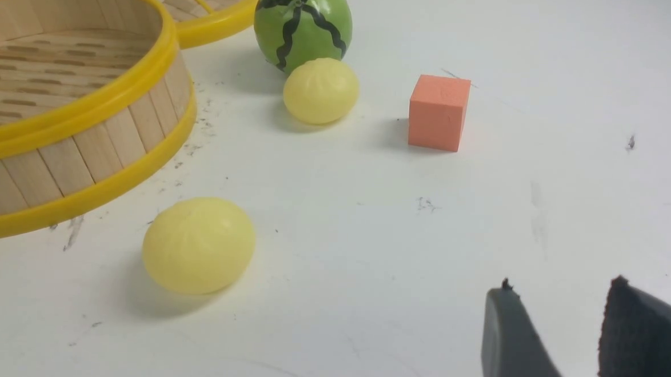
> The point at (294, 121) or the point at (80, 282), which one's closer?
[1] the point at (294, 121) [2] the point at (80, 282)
[2] the point at (80, 282)
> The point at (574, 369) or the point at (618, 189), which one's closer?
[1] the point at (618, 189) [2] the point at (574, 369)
[2] the point at (574, 369)
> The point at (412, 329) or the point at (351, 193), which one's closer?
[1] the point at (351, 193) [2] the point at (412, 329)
[2] the point at (412, 329)
